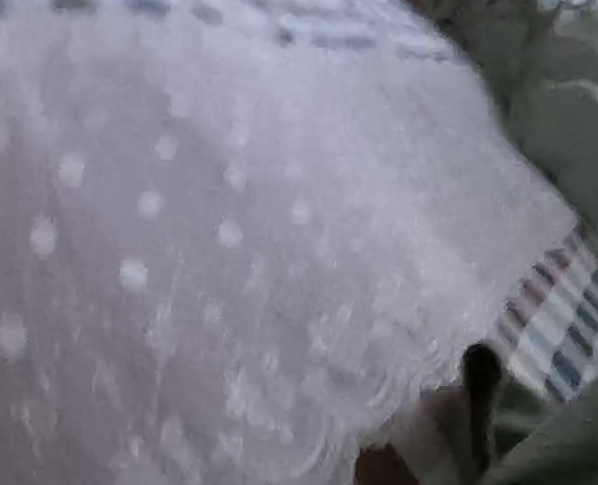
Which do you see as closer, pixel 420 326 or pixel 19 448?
pixel 19 448

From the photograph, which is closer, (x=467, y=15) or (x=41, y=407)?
(x=41, y=407)

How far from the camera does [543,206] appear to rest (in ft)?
1.914

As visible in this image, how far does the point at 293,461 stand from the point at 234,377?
0.033 meters

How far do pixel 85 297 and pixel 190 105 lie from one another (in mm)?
154

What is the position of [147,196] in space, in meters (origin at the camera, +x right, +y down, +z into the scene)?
(-0.060, -0.020, 0.219)

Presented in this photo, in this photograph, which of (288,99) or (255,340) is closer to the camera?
(255,340)

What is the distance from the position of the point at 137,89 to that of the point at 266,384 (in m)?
0.175

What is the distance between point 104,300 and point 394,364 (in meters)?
0.122

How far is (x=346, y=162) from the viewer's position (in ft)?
1.273

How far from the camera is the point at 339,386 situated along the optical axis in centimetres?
20.3

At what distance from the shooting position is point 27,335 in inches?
5.95

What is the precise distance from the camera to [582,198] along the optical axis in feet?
1.823

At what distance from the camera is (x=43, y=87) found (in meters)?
0.238

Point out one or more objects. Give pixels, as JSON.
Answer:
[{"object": "white lace cover", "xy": [63, 294]}]

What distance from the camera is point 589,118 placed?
0.577 m

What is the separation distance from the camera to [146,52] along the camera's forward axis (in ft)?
1.038

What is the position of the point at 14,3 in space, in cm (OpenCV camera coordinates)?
(-17.2, -14.5, 27.9)
